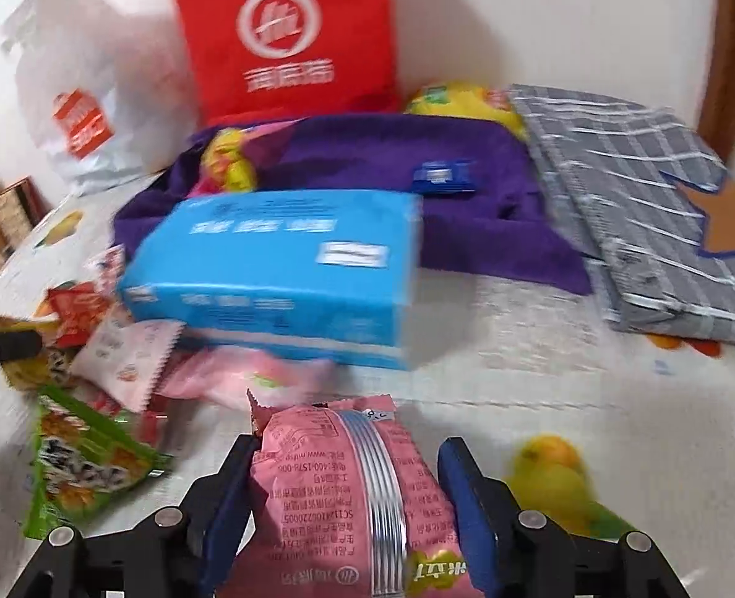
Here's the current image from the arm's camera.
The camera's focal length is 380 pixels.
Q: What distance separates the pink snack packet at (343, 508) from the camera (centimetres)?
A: The camera is 8.4 centimetres from the pink snack packet at (343, 508).
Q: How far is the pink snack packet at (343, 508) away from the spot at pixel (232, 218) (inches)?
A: That's roughly 6.2 inches.
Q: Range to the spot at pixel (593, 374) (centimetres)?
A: Approximately 17.7 centimetres.
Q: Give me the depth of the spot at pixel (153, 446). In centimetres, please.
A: Estimated at 15.3 centimetres.
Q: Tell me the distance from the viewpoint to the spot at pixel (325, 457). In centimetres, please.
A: The spot at pixel (325, 457) sits about 9.3 centimetres away.
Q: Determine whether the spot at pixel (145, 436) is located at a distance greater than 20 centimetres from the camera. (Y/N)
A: N
